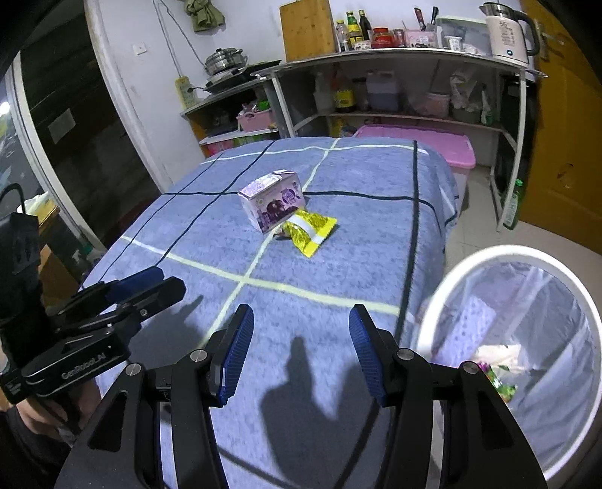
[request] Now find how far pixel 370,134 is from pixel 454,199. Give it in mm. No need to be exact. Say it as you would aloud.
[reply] six hundred ninety-three millimetres
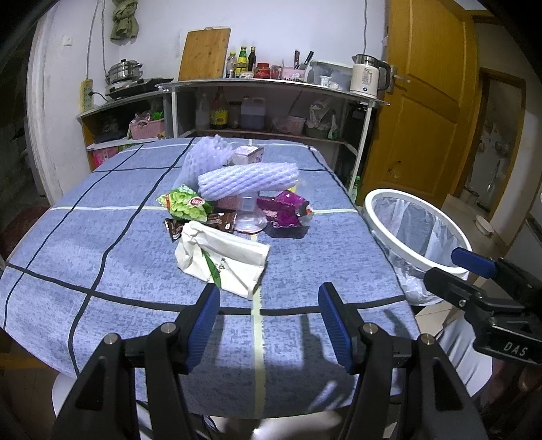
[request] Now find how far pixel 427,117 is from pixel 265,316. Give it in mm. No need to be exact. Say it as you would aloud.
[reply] one thousand four hundred fifty-nine millimetres
